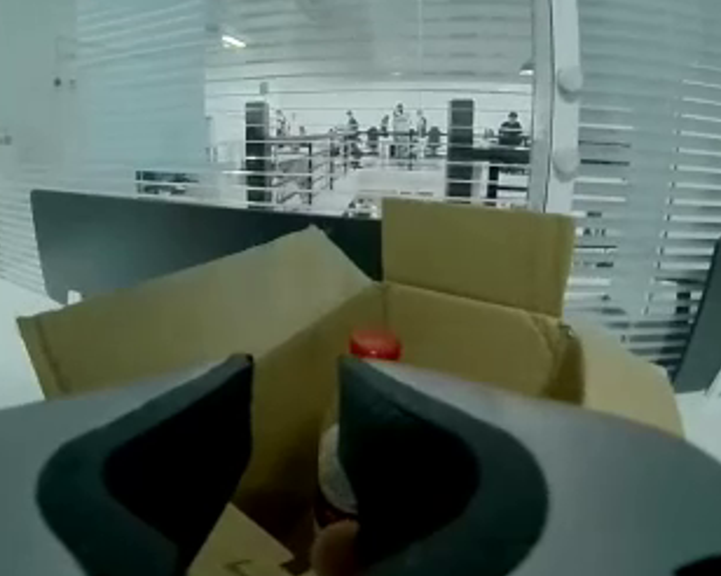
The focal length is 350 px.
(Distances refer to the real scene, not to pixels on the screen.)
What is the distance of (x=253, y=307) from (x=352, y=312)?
102mm

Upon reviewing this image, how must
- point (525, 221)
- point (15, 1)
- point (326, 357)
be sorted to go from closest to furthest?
1. point (525, 221)
2. point (326, 357)
3. point (15, 1)

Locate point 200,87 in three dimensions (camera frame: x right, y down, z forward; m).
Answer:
(-0.243, -0.300, 0.440)

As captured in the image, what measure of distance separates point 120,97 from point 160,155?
138 mm

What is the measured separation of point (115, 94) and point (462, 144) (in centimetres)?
58.0

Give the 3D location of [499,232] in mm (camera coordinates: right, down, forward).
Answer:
(116, -41, 292)

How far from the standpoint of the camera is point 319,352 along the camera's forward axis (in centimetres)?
30.5

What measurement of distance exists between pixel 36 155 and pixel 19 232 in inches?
8.35

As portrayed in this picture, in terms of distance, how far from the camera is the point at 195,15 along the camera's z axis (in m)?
0.385

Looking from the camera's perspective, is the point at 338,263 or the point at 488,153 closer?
the point at 338,263

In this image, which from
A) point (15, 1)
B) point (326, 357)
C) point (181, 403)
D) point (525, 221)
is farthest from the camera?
point (15, 1)

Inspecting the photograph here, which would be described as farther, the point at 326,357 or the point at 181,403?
the point at 326,357

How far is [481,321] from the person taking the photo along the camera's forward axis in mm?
333

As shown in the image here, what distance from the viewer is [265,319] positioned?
26.9 cm

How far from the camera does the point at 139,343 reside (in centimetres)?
19.7

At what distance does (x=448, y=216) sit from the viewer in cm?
30.8

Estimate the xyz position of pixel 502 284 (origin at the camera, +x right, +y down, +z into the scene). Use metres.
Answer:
(0.123, 0.000, 0.312)

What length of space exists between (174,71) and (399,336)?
0.508m

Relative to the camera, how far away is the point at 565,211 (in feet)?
1.345

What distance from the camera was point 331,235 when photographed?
0.427m

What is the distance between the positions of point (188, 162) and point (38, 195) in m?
0.332

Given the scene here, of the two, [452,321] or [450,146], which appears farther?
[450,146]

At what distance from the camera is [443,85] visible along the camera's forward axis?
397 mm
